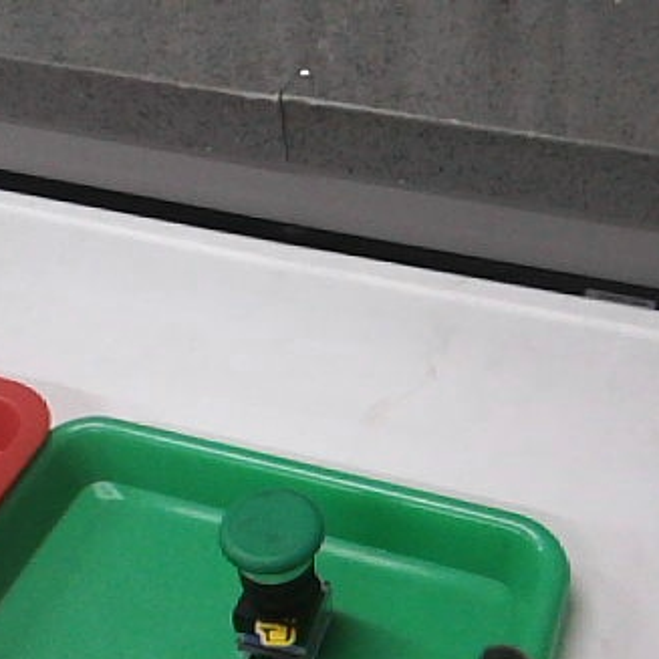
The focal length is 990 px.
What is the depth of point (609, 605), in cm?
42.3
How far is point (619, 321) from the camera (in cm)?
55.0
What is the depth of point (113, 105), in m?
0.566
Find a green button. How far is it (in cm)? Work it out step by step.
Location: (271, 533)
Edge pixels: (220, 536), (323, 536)
Apparent size = 323 − 220 = 103 px
Actual size ≈ 3.7 cm
Depth = focal length × actual size ÷ apparent size = 990 × 3.7 ÷ 103 = 35.6 cm
